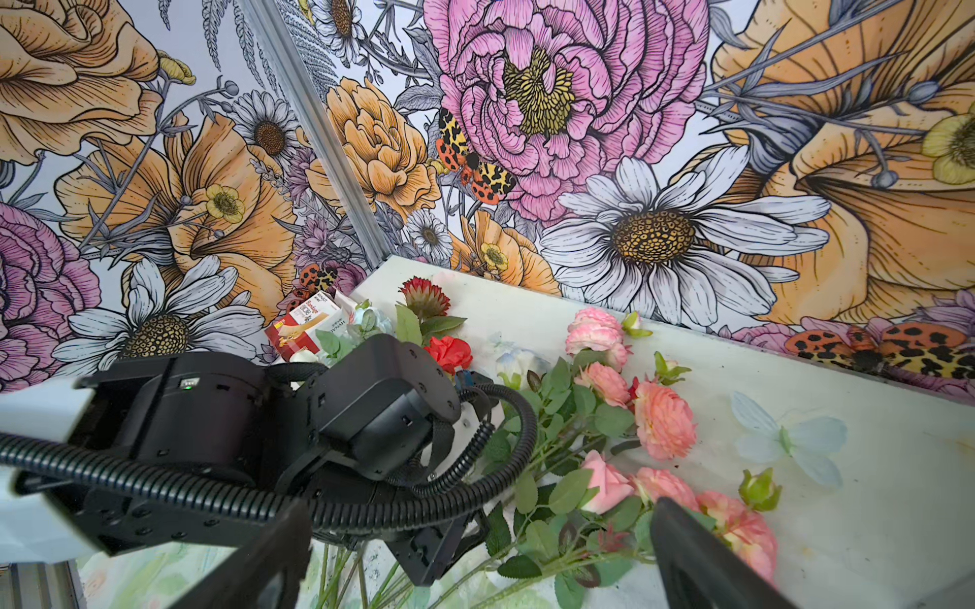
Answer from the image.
> Relative to the hand, does the red rose @ [452, 351] fall on the left or right?
left
> I want to know the distance between the gripper fingertips and the pink rose @ [665, 428].
approximately 320 mm
